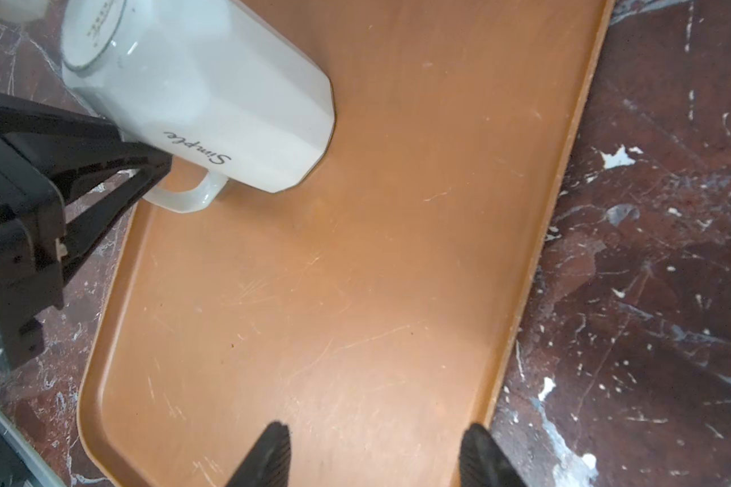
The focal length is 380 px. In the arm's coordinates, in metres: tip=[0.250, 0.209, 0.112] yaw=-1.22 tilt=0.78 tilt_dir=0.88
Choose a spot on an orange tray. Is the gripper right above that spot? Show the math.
Orange tray: pixel (428, 208)
Going straight down, the gripper lands at: (458, 372)
Error right in the image ≈ -0.012 m
Error up in the image ≈ 0.076 m
Image right, in the arm's axes = (cos(yaw), sin(yaw)) = (cos(-1.22), sin(-1.22)) = (0.344, -0.939)
Image up, in the arm's axes = (-sin(yaw), cos(yaw)) = (0.939, 0.344)
Move = error right * image right + error up * image up = -0.012 * (0.344, -0.939) + 0.076 * (0.939, 0.344) = (0.067, 0.037) m
Goal = tip + move = (0.250, 0.209) + (0.067, 0.037) = (0.317, 0.246) m
Distance to move = sqrt(0.067^2 + 0.037^2) = 0.077 m
Lined up (within 0.02 m)? 0.077 >= 0.02, so no
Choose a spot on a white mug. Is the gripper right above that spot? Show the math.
White mug: pixel (204, 73)
Going straight down, the gripper lands at: (458, 372)
Error right in the image ≈ -0.082 m
Error up in the image ≈ 0.122 m
Image right, in the arm's axes = (cos(yaw), sin(yaw)) = (cos(-1.22), sin(-1.22)) = (0.344, -0.939)
Image up, in the arm's axes = (-sin(yaw), cos(yaw)) = (0.939, 0.344)
Move = error right * image right + error up * image up = -0.082 * (0.344, -0.939) + 0.122 * (0.939, 0.344) = (0.086, 0.119) m
Goal = tip + move = (0.250, 0.209) + (0.086, 0.119) = (0.336, 0.328) m
Distance to move = sqrt(0.086^2 + 0.119^2) = 0.147 m
Lined up (within 0.02 m)? 0.147 >= 0.02, so no
